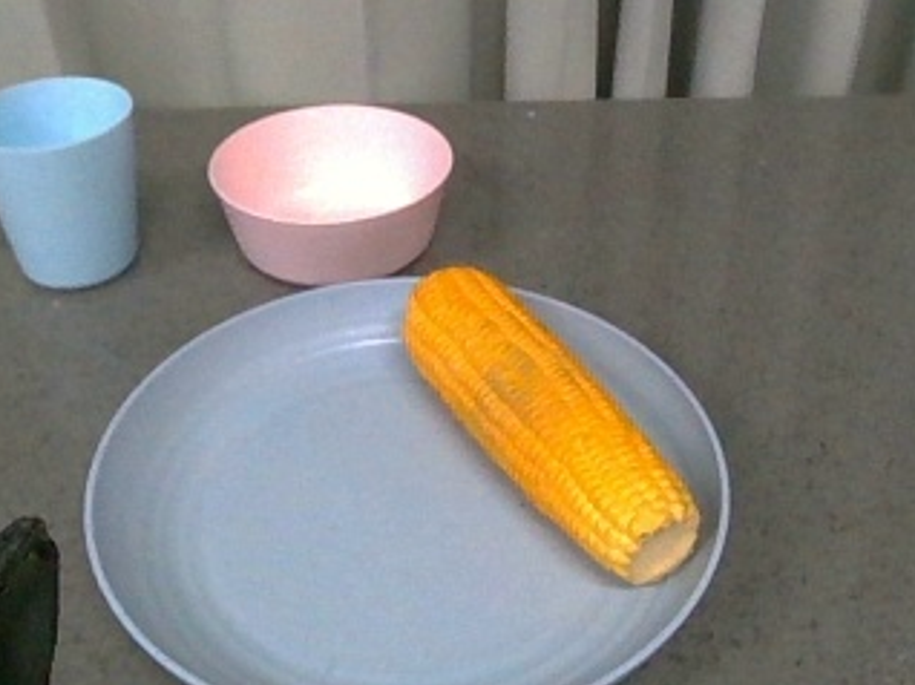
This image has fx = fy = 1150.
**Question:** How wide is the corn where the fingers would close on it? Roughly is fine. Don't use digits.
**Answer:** two inches

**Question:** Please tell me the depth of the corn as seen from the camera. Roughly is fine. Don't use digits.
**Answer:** sixteen inches

